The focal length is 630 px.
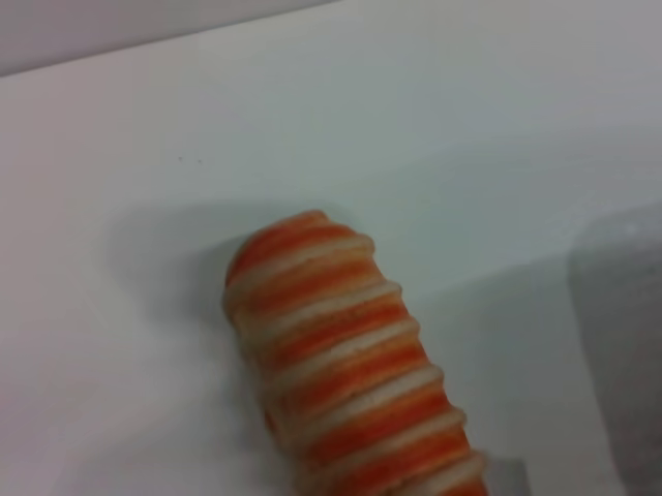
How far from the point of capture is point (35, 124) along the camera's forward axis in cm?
28.1

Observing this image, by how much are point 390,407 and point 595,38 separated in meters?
0.236

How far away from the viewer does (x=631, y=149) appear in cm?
30.6

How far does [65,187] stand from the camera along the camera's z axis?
0.271m

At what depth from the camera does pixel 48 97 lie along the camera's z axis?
286mm

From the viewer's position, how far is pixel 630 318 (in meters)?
0.273

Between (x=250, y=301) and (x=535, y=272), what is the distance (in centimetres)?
13.0

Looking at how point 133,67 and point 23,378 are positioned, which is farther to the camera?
point 133,67

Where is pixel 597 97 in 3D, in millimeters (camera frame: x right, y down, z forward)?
(135, -76, 315)

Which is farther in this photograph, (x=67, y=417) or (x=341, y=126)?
(x=341, y=126)

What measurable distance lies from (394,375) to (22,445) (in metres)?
0.138

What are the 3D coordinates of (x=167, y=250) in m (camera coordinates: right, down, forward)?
(-0.066, 0.000, 0.265)

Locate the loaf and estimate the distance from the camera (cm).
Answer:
(341, 362), 20.9 cm

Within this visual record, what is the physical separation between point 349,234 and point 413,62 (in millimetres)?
123

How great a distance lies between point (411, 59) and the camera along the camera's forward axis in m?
0.314

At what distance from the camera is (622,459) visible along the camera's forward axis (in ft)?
0.819

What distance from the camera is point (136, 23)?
0.962 feet
